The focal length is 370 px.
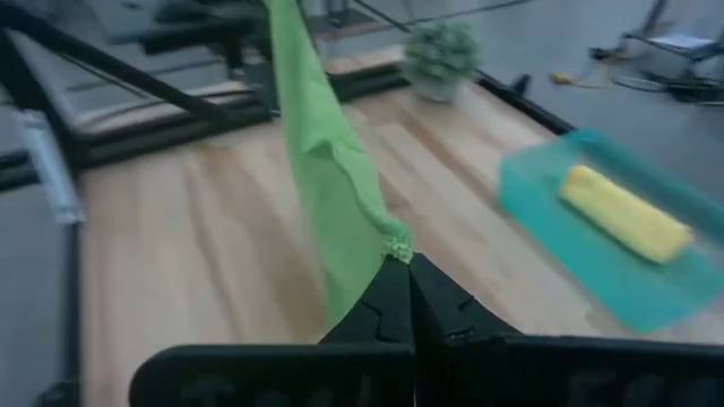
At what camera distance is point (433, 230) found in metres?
0.483

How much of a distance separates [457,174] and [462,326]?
51.9 centimetres

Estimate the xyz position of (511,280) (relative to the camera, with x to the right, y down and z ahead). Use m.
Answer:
(0.174, 0.089, 0.428)

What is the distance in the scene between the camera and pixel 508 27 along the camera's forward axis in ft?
11.726

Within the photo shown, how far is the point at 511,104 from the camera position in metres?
0.709

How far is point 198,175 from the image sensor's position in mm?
553

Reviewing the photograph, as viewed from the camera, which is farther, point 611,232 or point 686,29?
point 686,29

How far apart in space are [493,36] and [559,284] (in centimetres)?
356.3

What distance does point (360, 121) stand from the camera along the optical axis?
664 mm

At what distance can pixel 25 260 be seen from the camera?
1.442 ft

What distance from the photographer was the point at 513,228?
48.6 cm

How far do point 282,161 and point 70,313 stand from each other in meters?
0.325

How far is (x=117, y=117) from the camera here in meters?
0.642

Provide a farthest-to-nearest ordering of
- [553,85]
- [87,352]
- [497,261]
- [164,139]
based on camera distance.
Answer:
[553,85] → [164,139] → [497,261] → [87,352]

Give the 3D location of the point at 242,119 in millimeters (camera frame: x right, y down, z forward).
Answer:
(-211, -151, 640)

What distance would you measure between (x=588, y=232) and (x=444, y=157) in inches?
9.08

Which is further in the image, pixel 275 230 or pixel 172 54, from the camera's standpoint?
pixel 172 54
